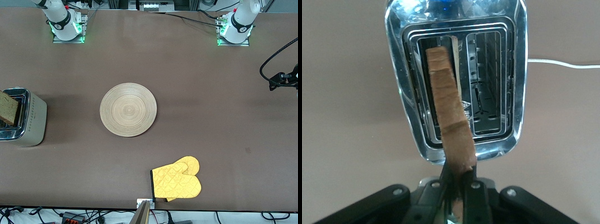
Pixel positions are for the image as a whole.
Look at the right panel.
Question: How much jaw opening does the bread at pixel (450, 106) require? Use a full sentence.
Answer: The span of the bread at pixel (450, 106) from edge to edge is 0.8 inches.

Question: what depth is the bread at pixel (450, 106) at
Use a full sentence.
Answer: The bread at pixel (450, 106) is at a depth of 6.4 inches.

